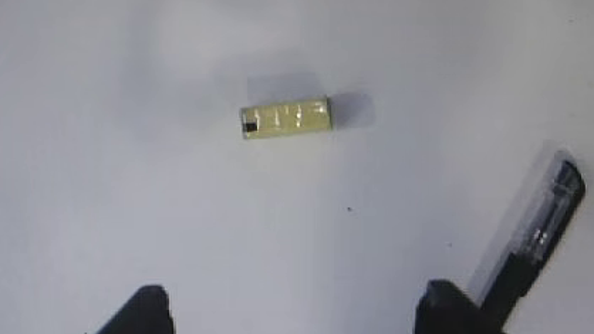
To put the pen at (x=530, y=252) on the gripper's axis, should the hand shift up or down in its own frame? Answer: down
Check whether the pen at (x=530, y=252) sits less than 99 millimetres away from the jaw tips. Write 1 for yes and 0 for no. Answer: 0
